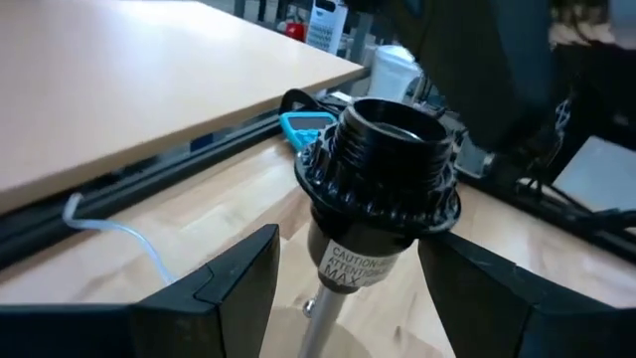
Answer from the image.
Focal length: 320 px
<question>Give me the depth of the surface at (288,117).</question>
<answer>53.5 centimetres.</answer>
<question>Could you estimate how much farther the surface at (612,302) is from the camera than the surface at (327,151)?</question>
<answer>31.9 centimetres.</answer>
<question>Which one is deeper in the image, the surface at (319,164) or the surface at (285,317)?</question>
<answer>The surface at (285,317).</answer>
